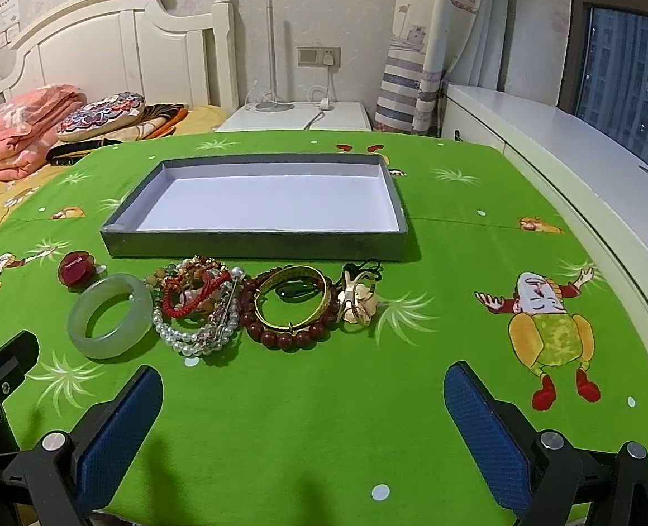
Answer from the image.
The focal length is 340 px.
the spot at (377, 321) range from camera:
25.3 cm
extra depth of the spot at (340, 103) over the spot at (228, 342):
110.0 cm
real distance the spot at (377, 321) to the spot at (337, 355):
4.3 cm
